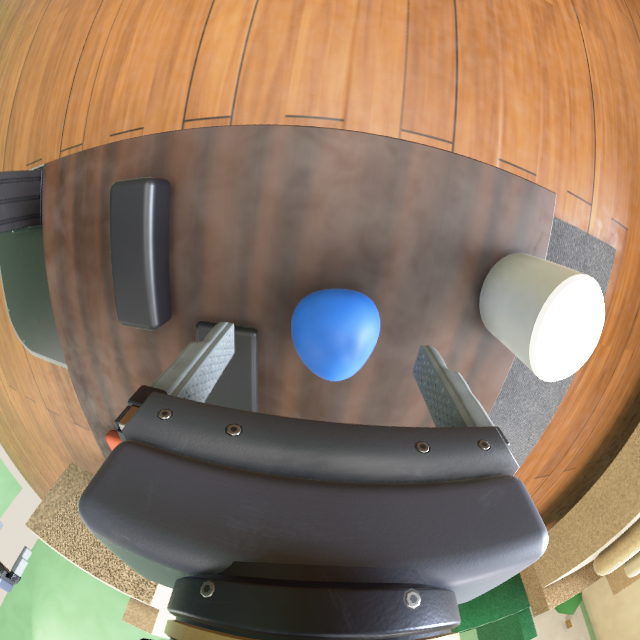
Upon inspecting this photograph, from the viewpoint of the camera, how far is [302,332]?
0.598ft

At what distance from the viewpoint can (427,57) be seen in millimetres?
424

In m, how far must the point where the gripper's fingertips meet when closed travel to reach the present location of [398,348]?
0.10

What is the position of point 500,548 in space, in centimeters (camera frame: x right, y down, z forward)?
(3.8, 4.8, 3.6)

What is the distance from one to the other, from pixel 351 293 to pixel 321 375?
60 mm

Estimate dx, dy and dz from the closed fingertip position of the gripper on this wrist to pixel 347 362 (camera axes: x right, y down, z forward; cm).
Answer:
(1.4, 1.0, 1.2)

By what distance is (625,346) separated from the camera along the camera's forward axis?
672 mm

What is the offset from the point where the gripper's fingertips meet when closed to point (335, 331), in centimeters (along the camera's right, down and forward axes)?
(0.6, -1.0, 0.9)

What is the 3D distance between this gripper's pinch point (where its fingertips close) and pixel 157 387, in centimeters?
9.6

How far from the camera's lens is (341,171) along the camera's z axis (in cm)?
19.1

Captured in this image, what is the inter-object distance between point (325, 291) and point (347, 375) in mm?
59

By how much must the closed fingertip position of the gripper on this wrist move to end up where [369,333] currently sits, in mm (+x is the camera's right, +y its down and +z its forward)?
(28, -9, 17)

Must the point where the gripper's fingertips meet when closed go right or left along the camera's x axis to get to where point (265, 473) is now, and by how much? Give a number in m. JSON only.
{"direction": "left", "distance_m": 0.016}

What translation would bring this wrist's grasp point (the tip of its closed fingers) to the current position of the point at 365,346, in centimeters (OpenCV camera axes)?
(2.6, 0.0, 1.6)

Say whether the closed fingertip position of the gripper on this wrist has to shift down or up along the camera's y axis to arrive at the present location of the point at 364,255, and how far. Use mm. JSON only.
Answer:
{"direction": "up", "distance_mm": 68}

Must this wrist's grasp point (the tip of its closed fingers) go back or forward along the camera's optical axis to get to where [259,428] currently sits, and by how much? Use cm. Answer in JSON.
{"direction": "back", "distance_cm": 9.4}

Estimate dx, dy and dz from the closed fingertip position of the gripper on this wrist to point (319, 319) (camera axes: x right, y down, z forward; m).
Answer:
(-0.004, -0.018, 0.013)

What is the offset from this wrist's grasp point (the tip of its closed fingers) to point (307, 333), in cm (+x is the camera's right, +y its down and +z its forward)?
(-1.2, -0.9, 1.6)

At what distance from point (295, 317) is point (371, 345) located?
0.06 metres

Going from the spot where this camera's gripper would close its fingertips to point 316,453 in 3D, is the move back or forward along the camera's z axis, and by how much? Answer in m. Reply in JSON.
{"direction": "back", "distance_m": 0.100}
